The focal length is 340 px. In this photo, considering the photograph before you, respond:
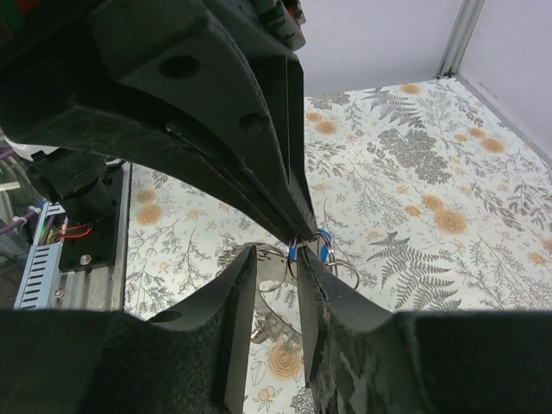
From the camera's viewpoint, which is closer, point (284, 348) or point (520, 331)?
point (520, 331)

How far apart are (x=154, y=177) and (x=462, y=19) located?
0.71m

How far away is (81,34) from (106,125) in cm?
1.9

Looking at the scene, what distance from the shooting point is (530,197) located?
0.53 meters

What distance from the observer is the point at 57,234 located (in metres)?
0.49

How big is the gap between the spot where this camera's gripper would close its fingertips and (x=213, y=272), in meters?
0.32

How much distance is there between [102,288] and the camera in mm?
436

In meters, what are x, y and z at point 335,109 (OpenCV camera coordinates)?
(0.114, -0.207, 0.685)

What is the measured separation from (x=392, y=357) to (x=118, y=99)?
0.07 m

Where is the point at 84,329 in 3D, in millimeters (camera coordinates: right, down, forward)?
(-19, 12, 33)

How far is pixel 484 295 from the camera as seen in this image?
0.43m

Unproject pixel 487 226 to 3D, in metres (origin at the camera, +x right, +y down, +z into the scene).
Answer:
(0.309, 0.023, 0.495)

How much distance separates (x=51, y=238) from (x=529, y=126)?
84.7cm

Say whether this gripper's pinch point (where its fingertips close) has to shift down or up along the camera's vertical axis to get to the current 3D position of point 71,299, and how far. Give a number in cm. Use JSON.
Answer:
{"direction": "down", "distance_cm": 9.4}

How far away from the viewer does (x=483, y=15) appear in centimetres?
69.2

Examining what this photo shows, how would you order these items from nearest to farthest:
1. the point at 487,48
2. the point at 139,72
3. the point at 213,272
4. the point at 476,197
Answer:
the point at 139,72 → the point at 213,272 → the point at 476,197 → the point at 487,48

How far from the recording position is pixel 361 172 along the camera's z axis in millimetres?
567

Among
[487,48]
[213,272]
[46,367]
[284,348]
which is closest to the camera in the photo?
[46,367]

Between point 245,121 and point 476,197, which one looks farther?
point 476,197

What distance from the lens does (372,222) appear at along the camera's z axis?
500 millimetres

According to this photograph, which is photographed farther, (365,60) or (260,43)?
(365,60)

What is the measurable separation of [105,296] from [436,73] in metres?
0.85

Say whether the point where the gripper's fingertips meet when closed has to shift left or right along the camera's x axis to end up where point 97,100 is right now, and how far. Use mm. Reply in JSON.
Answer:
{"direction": "left", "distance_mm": 38}

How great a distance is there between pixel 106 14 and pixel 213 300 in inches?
2.59

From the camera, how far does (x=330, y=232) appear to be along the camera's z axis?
48.9 centimetres

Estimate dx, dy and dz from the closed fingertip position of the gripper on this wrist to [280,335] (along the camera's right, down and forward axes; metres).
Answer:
(0.003, 0.128, 0.245)

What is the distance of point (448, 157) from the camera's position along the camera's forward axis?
0.59 meters
